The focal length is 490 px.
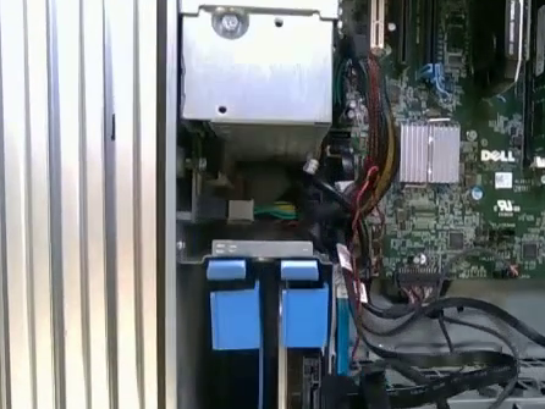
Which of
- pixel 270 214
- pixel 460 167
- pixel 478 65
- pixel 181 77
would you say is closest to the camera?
pixel 181 77

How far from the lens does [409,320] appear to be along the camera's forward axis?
356mm

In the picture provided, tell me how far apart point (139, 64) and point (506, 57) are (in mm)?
249

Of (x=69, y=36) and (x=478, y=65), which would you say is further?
(x=69, y=36)

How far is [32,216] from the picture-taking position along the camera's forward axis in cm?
35.4

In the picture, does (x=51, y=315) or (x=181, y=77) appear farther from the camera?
(x=51, y=315)

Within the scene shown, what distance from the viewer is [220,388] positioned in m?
0.296

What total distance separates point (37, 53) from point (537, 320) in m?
0.425

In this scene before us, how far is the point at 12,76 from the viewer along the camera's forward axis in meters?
0.360

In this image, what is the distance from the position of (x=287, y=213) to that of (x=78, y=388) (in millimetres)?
206

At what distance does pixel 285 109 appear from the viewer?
0.679ft

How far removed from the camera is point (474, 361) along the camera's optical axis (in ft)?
1.131

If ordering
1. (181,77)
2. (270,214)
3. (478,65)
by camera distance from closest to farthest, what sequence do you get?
1. (181,77)
2. (270,214)
3. (478,65)

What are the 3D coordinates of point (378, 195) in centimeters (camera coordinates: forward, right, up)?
(29.7, 6.5, 0.5)

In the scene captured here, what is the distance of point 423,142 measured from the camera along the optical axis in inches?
13.75

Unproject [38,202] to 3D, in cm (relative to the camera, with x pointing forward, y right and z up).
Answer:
(35.5, -16.4, 0.1)

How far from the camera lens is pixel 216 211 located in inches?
9.15

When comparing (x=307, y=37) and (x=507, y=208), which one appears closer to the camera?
(x=307, y=37)

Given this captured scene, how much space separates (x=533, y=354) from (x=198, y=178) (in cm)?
29.1

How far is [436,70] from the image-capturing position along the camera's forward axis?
34.2 cm

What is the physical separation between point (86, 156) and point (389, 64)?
0.228 meters

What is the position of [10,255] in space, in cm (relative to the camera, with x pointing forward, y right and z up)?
(35.2, -18.4, -3.7)

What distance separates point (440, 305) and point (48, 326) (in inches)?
11.18
